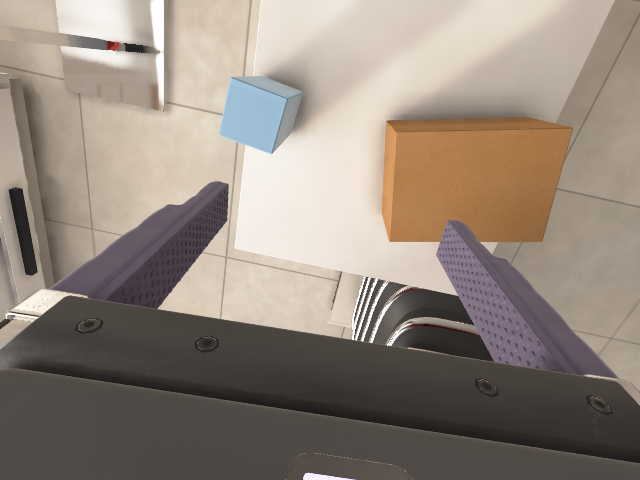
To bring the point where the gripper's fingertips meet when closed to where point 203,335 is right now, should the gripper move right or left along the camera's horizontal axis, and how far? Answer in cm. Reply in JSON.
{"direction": "left", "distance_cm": 3.4}

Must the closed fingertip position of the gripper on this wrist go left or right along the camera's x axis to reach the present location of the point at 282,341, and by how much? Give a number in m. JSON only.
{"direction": "left", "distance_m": 0.017}

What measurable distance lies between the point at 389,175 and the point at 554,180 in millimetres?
217

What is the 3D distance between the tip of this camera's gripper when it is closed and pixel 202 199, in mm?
77

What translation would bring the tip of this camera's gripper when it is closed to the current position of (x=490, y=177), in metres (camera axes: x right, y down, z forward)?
(0.220, -0.072, 0.259)

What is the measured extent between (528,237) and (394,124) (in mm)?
253

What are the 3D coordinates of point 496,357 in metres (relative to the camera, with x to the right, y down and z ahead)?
(0.067, 0.045, 0.132)

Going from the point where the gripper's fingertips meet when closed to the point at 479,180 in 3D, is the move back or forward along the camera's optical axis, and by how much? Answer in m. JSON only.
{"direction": "forward", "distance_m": 0.262}

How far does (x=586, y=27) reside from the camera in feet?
1.597

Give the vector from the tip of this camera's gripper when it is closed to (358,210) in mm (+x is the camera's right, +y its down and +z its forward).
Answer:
(60, -41, 419)

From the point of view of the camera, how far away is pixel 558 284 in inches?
58.84

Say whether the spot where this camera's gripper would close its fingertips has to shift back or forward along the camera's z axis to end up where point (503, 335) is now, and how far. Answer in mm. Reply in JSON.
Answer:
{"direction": "back", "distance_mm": 78}

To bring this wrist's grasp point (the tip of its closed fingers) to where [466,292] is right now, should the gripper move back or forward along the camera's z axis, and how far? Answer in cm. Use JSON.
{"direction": "back", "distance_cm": 4.3}

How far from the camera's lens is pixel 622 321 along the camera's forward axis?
1.553 m

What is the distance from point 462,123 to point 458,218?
0.447 ft

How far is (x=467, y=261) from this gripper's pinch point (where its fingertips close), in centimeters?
7.7

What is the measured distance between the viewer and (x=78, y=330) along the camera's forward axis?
2.71 inches

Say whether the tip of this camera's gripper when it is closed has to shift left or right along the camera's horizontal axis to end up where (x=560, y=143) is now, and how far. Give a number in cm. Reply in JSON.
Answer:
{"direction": "right", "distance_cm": 29.8}

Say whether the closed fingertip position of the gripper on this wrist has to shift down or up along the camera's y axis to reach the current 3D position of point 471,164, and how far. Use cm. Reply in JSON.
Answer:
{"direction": "up", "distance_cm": 8.8}

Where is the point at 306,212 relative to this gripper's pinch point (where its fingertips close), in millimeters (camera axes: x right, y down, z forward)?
(-34, -38, 428)
